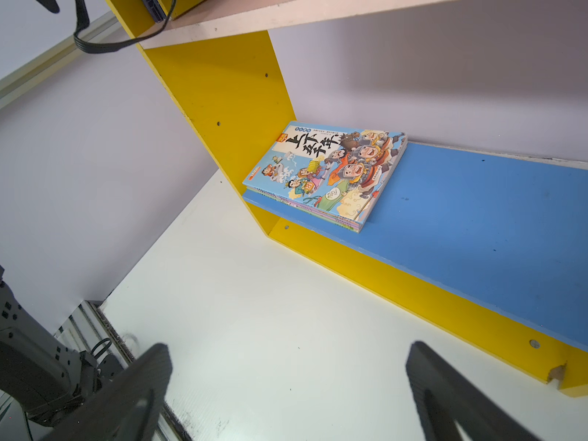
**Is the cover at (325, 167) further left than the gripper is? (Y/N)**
N

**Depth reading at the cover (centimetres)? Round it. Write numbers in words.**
forty-one centimetres

